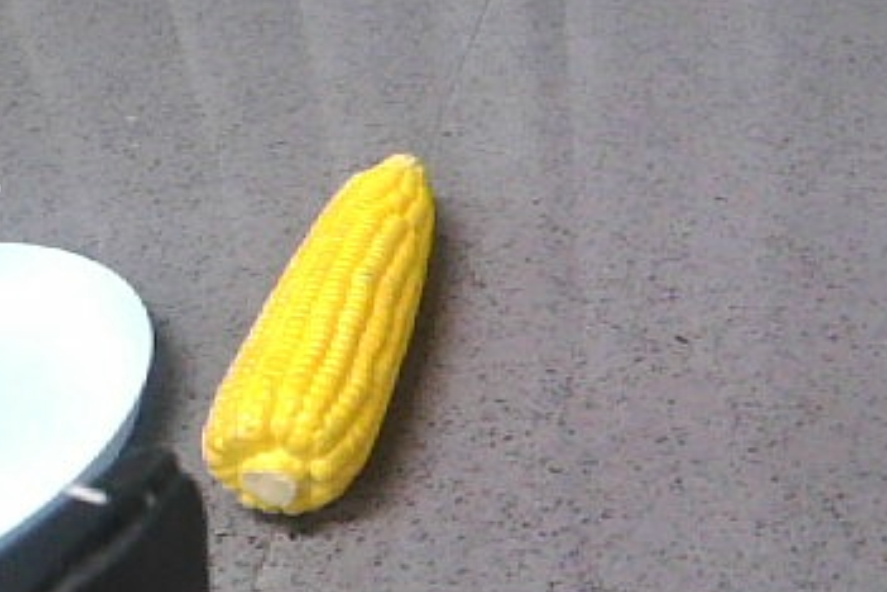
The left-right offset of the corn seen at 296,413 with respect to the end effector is 0.089 meters left.
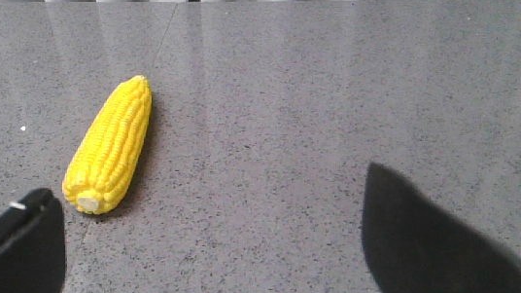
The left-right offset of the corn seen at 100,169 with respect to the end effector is 0.087 meters left.
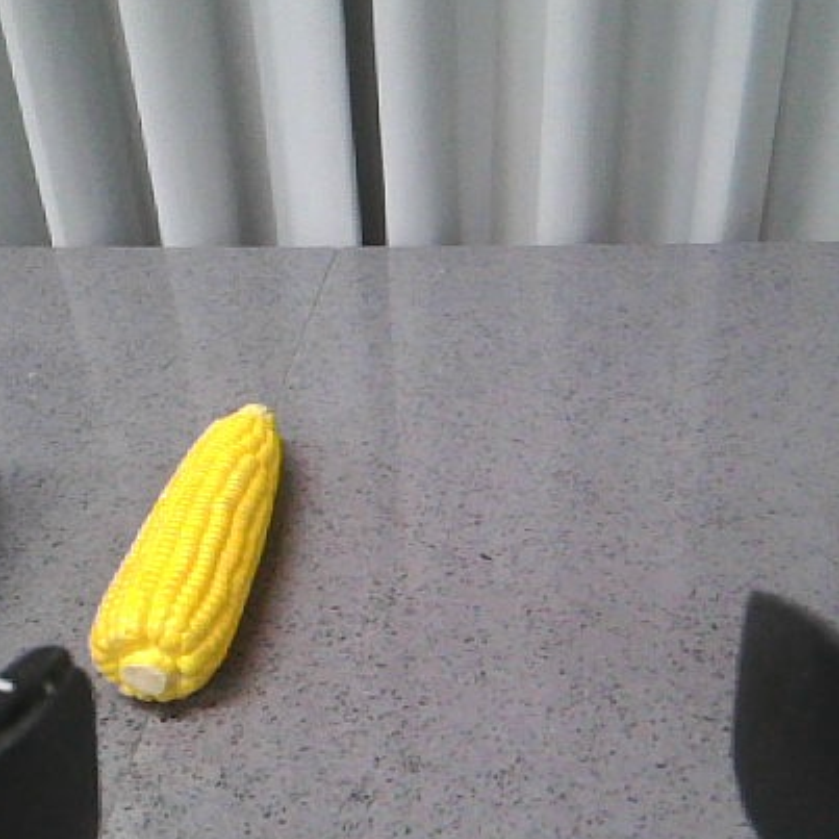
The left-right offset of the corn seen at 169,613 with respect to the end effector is 0.088 meters left.
